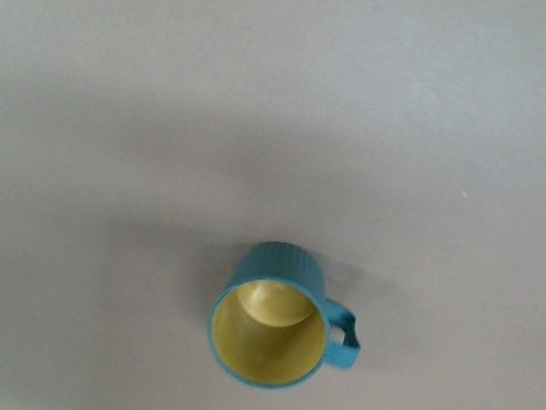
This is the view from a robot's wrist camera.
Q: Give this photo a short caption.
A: Teal and yellow mug on a plain grey surface
Q: the depth at the cup near (274, 333)?
A: 16.9 inches
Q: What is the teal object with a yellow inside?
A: a cup with a handle
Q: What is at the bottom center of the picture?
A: It is a teal mug with a yellow interior.
Q: What is the distance between the camera and the spot at pixel (109, 191)?
A: 17.1 inches
